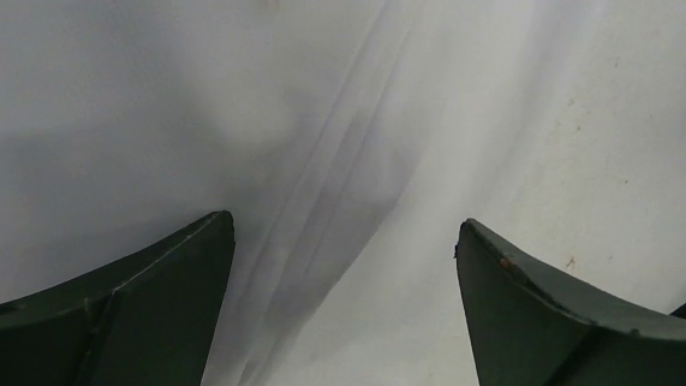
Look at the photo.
claw tip to the white cloth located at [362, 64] distance = 6cm
